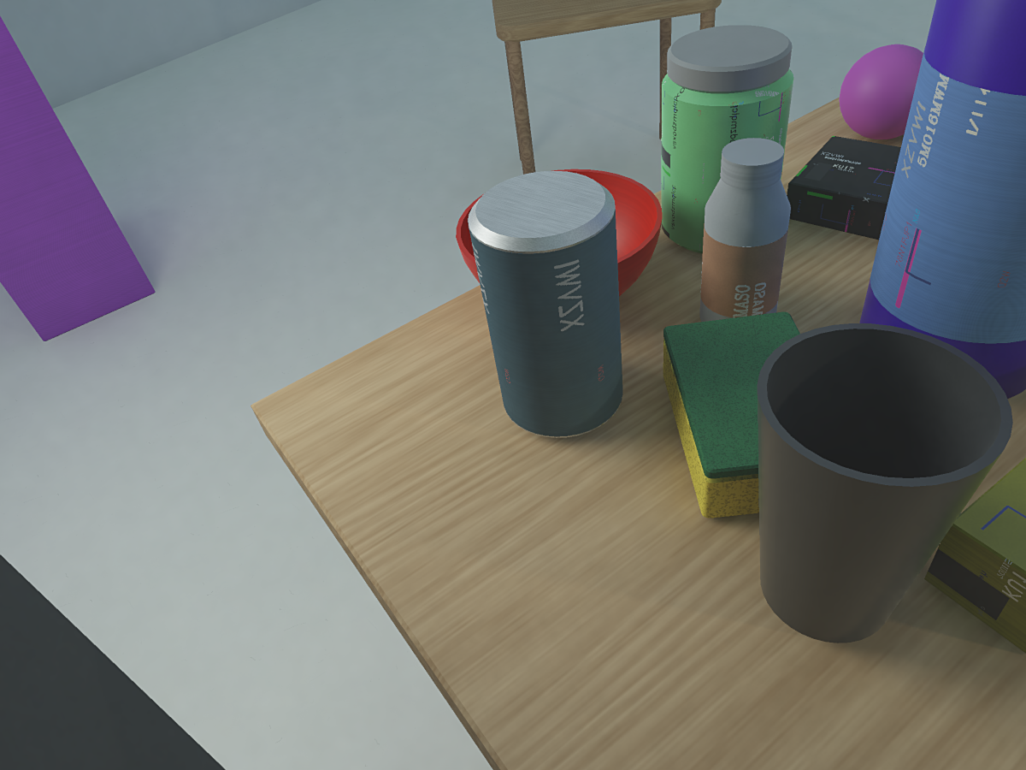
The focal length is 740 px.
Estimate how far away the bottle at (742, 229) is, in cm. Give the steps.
Actual size ≈ 4.2 cm
Endpoints: (703, 228), (786, 232)
Apparent size = √((786 - 703)² + (232 - 228)²) = 83 px
Distance from the camera = focal length × actual size / apparent size = 740 × 4.2 / 83 = 37.4 cm
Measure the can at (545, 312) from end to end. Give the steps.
Actual size ≈ 13.1 cm
Endpoints: (539, 172), (552, 436)
Apparent size = √((552 - 539)² + (436 - 172)²) = 264 px
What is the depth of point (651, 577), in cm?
32.1
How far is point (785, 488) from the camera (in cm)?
23.9
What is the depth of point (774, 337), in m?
0.371
